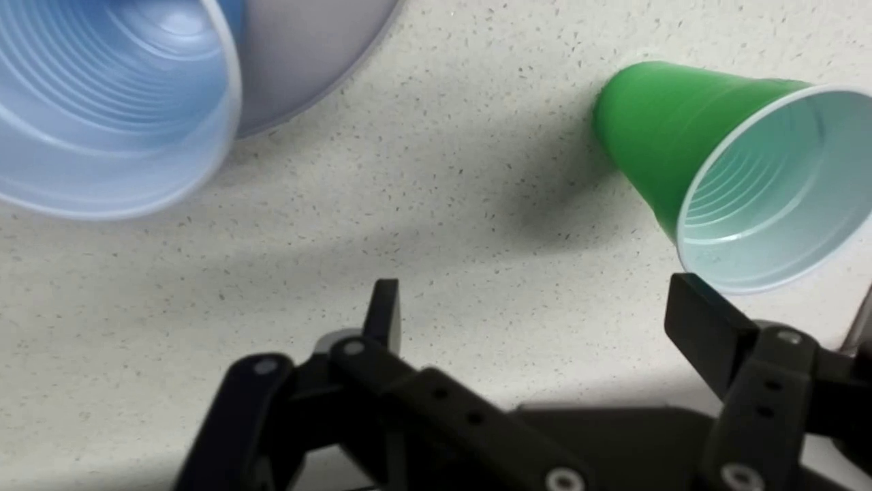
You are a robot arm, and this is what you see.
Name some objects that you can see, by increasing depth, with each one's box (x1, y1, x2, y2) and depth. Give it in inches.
- blue plastic cup: [0, 0, 243, 220], 7.3 in
- gray plate: [238, 0, 402, 137], 9.3 in
- green plastic cup: [593, 61, 872, 294], 9.7 in

